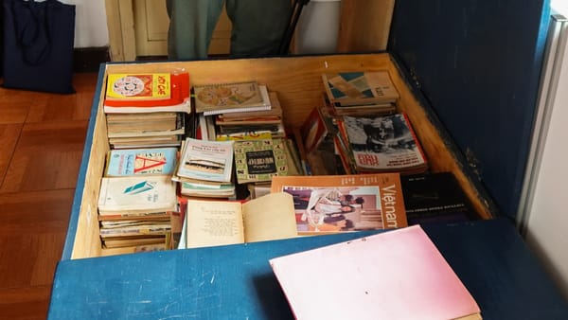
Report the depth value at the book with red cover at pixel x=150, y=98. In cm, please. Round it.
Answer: 237 cm
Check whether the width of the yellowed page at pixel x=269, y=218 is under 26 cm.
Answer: yes
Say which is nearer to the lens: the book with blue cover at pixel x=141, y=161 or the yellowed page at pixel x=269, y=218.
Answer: the yellowed page
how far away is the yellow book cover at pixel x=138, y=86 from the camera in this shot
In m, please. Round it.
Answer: 2.40 m
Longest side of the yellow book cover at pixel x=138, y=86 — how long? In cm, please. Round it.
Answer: 17 cm
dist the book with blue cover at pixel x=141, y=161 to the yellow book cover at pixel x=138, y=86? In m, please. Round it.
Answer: 0.22 m
